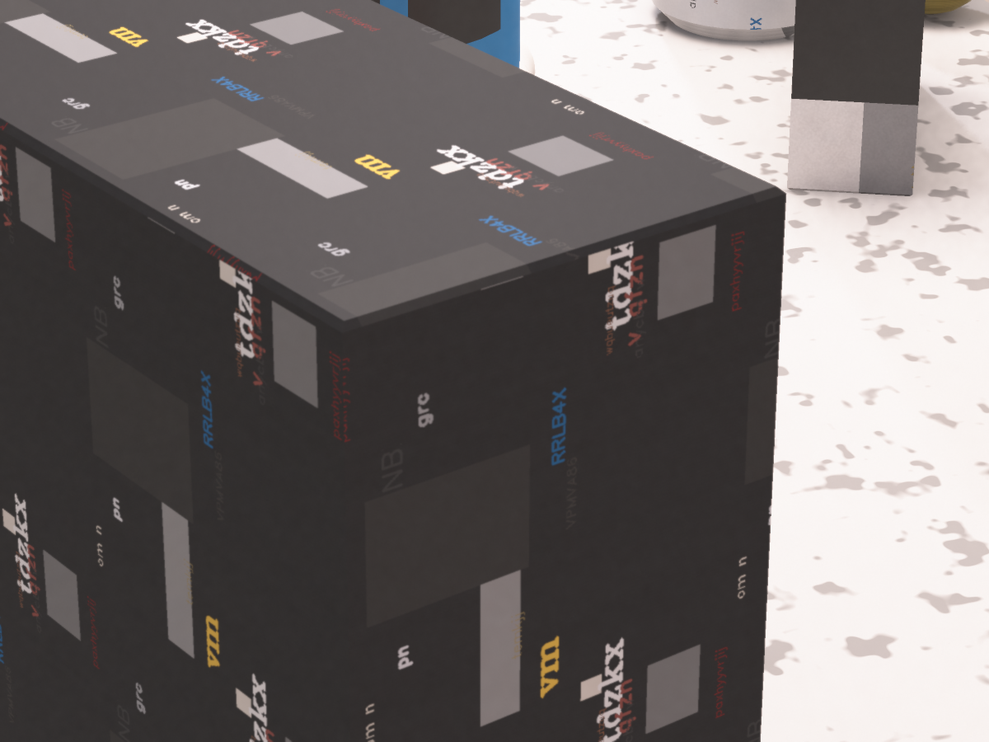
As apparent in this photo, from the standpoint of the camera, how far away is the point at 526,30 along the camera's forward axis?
1.021 m

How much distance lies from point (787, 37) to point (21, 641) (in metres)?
0.655

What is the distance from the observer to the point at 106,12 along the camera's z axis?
15.57 inches

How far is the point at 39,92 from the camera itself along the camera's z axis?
1.215ft

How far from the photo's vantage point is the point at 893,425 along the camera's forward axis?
76.8cm

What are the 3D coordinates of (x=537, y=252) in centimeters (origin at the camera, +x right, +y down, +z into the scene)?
(0.5, -1.2, 32.9)

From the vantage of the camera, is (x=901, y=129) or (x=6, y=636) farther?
(x=901, y=129)

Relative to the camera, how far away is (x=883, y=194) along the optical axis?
0.899 meters

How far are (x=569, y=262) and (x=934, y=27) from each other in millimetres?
717

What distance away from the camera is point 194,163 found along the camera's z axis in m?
0.351

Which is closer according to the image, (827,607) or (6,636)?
(6,636)

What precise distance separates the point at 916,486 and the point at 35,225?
410mm

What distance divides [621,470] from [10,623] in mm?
94

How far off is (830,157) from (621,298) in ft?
1.864

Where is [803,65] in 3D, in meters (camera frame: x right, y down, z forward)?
(0.087, -0.086, 0.884)

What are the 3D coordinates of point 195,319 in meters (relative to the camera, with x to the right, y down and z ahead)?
(-0.032, -0.006, 0.337)

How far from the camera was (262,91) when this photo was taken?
0.371 m

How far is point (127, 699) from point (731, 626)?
0.073m

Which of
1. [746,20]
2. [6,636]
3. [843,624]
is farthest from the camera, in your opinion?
[746,20]

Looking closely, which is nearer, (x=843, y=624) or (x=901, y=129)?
(x=843, y=624)

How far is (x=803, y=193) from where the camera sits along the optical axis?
2.951 feet

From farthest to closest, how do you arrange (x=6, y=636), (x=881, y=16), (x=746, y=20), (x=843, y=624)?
(x=746, y=20), (x=881, y=16), (x=843, y=624), (x=6, y=636)

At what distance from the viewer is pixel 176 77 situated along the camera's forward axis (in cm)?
37.5
